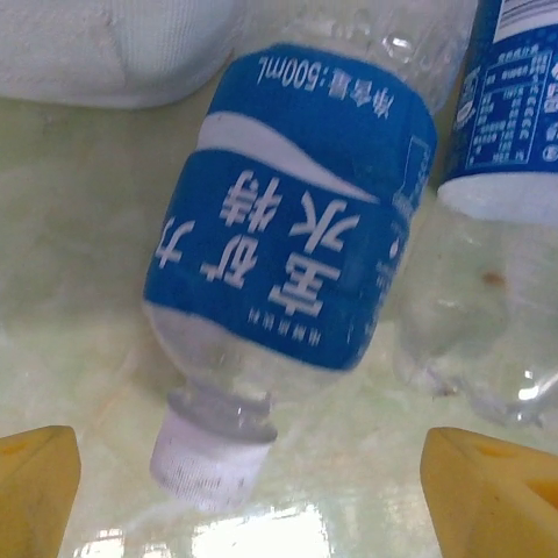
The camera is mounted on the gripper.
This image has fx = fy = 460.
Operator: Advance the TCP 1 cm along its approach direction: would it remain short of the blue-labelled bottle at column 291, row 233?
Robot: Yes
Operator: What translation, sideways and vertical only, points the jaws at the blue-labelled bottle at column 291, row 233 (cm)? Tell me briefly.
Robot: Adjust 0.9 cm right and 3.3 cm up.
